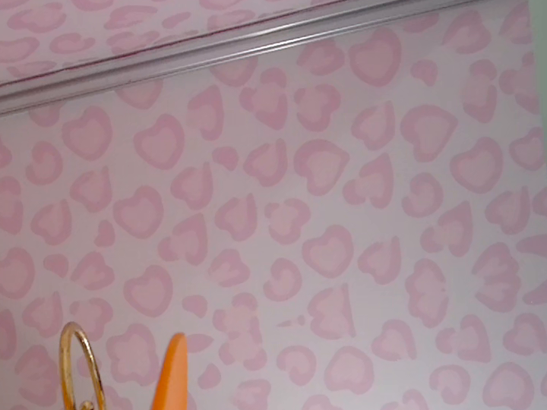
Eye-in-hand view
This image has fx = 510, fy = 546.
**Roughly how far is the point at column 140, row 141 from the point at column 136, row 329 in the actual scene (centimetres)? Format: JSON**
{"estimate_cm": 25.7}

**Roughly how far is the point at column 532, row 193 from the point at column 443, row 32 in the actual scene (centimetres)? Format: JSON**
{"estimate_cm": 24.8}

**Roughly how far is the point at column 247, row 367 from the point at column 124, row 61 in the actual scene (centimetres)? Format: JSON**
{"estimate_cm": 44.4}

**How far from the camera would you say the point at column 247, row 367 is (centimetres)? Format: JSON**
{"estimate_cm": 75.4}

